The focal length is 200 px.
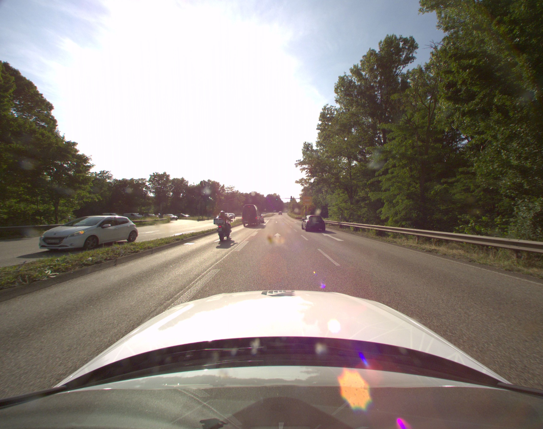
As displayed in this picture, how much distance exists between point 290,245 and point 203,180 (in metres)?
73.8

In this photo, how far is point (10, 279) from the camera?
425cm

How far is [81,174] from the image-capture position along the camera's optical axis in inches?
820

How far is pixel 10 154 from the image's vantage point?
847 inches

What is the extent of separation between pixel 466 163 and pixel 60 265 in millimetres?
35412

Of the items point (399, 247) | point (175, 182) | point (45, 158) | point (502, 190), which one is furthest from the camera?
point (175, 182)

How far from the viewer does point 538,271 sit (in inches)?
194

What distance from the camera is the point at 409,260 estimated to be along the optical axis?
6539 millimetres

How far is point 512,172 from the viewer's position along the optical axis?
7.35 meters

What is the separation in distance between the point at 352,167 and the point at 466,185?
12766 mm

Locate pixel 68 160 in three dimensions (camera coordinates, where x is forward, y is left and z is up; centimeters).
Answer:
(2059, 2094, 525)

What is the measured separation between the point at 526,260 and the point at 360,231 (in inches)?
439

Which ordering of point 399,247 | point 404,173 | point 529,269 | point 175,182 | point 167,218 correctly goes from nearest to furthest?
1. point 529,269
2. point 399,247
3. point 404,173
4. point 167,218
5. point 175,182

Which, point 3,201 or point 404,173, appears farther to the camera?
point 3,201

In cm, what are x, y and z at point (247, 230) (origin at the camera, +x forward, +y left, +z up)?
(1959, 265, -164)

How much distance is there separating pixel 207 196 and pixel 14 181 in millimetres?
59729

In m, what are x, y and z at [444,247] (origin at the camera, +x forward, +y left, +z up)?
(7.95, -6.61, -1.33)

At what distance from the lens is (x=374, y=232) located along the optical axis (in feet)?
44.8

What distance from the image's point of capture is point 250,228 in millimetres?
22497

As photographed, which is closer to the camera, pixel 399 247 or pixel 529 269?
pixel 529 269

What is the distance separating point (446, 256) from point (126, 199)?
3183 inches

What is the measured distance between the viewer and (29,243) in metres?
11.2

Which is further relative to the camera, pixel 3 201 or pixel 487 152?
pixel 3 201
